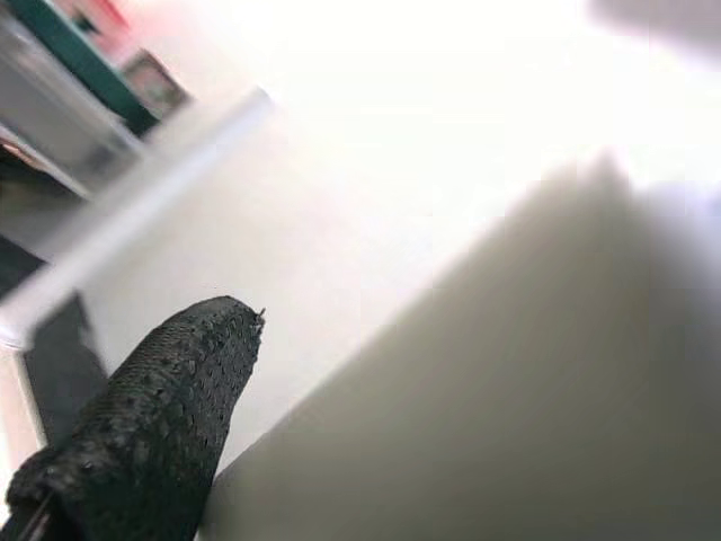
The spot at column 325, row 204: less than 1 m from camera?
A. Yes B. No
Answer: A
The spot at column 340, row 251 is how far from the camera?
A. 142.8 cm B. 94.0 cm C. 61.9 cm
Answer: C
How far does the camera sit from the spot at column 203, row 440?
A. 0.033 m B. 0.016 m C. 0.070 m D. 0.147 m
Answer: C
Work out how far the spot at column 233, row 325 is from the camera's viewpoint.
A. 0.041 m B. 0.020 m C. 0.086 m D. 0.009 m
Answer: C
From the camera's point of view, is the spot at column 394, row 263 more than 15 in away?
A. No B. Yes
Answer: B
